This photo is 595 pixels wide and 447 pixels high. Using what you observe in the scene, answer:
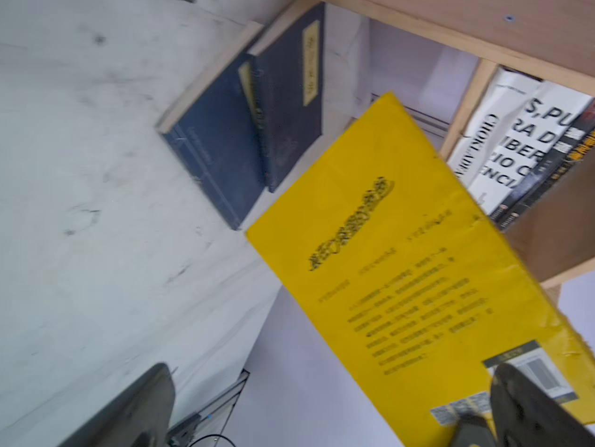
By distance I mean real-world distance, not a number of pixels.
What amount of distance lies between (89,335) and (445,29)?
0.376m

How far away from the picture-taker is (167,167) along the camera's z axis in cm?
27.9

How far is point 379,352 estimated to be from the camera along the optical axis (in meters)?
0.214

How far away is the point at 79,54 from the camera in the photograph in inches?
7.24

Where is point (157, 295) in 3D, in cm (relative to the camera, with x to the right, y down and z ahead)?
(-14.0, 6.8, 34.8)

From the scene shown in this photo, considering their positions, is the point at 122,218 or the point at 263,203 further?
the point at 263,203

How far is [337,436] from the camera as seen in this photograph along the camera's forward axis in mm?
747

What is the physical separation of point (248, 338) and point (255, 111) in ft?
1.631

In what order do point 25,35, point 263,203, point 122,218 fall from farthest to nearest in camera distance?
point 263,203 > point 122,218 > point 25,35

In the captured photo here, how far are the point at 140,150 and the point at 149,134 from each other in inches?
0.51

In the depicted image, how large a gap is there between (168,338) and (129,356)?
2.24 inches

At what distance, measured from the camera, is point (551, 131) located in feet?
0.849

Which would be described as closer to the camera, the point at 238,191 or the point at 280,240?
the point at 280,240

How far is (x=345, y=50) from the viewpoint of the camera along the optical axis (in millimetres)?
504

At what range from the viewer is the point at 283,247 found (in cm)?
21.5

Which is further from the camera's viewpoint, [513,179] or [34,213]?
[513,179]

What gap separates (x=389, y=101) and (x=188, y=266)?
0.948ft

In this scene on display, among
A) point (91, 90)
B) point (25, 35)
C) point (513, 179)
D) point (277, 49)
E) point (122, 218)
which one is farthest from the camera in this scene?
point (513, 179)

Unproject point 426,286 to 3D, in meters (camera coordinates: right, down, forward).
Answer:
(0.078, 0.035, 0.184)

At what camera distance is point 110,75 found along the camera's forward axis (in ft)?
0.667

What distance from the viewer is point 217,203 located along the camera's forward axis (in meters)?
0.350

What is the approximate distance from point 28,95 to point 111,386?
27.7 centimetres

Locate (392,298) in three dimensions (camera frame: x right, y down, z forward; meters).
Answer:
(0.061, 0.044, 0.197)
